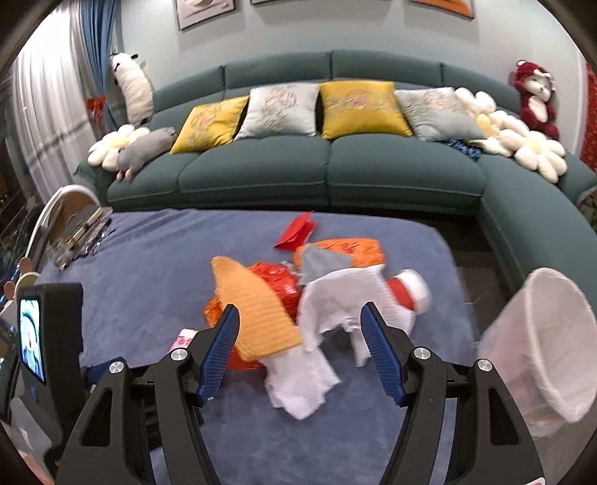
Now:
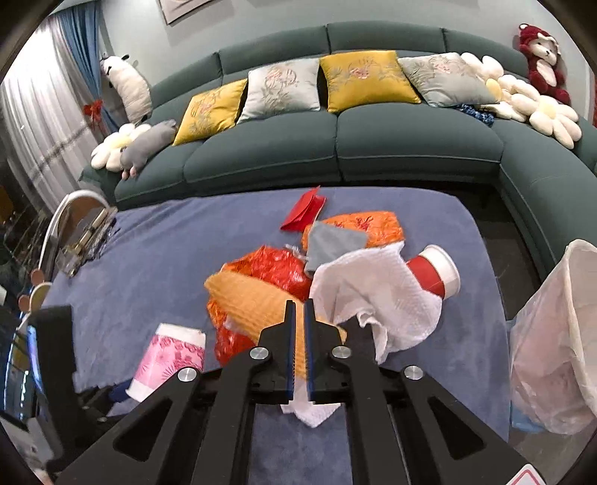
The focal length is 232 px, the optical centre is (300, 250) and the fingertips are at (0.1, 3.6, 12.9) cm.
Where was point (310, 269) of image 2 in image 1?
[302, 283]
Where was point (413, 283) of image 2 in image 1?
[389, 299]
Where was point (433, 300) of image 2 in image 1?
[405, 314]
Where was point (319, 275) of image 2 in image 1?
[308, 289]
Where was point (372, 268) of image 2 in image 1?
[355, 285]
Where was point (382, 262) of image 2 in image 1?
[364, 280]
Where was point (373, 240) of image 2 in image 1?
[357, 262]
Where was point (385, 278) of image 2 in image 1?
[365, 294]
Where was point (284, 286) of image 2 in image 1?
[278, 296]
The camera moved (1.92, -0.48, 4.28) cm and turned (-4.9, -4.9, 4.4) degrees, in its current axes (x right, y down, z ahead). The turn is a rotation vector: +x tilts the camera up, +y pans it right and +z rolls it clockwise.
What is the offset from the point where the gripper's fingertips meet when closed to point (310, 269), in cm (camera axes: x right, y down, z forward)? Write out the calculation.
Match in image 1: (302, 283)
Lens distortion: small
Without the rotation = (302, 283) rotated by (4.9, 4.9, -4.4) degrees = (324, 262)
Shift in x = 324 - 310 = 14 px
Pixels from centre = 324 - 300 = 24 px
Depth = (focal length * move right - pixels from centre * move ahead) / shift = (232 * 1.92 - 24 * 4.28) / 14 = (445.44 - 102.72) / 14 = 342.72 / 14 = 24.5 cm
Right of the camera = (x - centre x) * depth / focal length = (310 - 300) * 24.5 / 232 = 1.1 cm
Down from the camera = (y - centre y) * depth / focal length = (269 - 250) * 24.5 / 232 = 2.0 cm
From the fingertips = (right, down, depth) - fingertips = (1.1, 2.0, 24.5) - (0.1, 3.6, 12.9) = (1.0, -1.6, 11.6) cm
Between the fingers? no
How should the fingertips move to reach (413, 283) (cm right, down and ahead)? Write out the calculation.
Match in image 1: (389, 299)
Lens distortion: small
Without the rotation = (389, 299) rotated by (4.9, 4.9, -4.4) degrees = (414, 272)
Shift in y = 272 - 283 = -11 px
Pixels from centre = 272 - 250 = 22 px
Depth = (focal length * move down - pixels from centre * move ahead) / shift = (232 * (-0.48) - 22 * 4.28) / (-11) = (-111.36 - 94.16) / (-11) = -205.52 / (-11) = 18.7 cm
Right of the camera: about 10.1 cm
Down from the camera: about 2.9 cm
From the fingertips = (right, down, depth) - fingertips = (10.1, 2.9, 18.7) - (0.1, 3.6, 12.9) = (10.0, -0.7, 5.8) cm
Between the fingers? no
